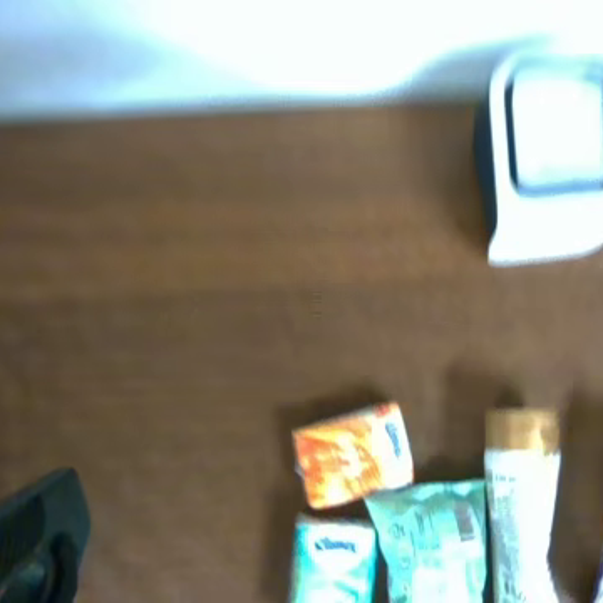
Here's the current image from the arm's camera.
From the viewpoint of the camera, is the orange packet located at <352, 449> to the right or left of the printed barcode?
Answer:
left
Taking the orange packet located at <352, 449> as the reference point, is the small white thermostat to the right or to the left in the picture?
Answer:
right
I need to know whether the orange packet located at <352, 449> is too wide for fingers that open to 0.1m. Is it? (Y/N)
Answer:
N
